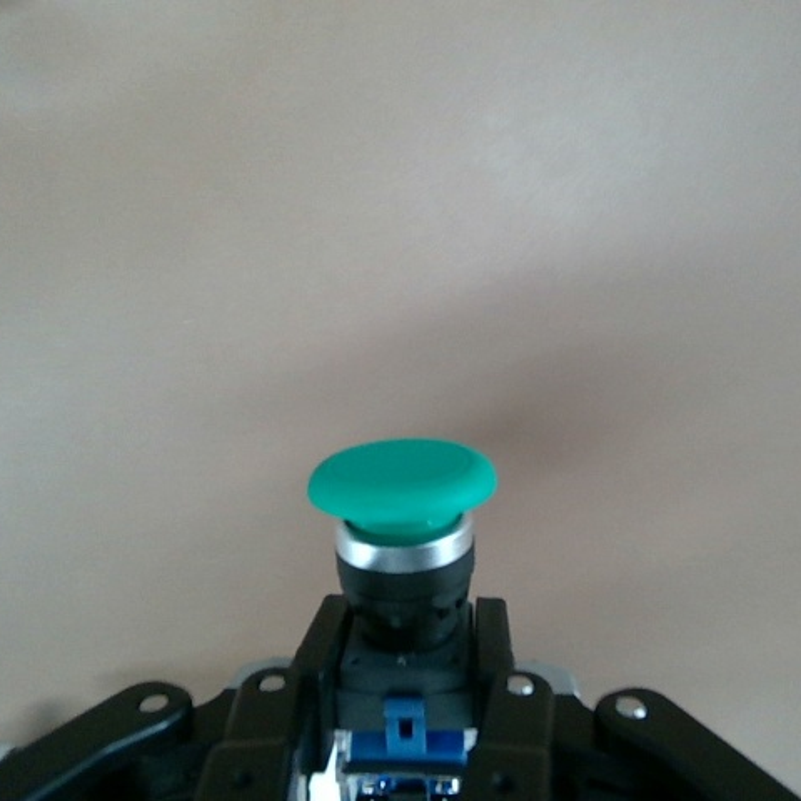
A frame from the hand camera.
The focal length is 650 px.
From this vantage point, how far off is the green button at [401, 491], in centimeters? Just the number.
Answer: 12.6
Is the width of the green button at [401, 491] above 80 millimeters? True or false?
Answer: False.
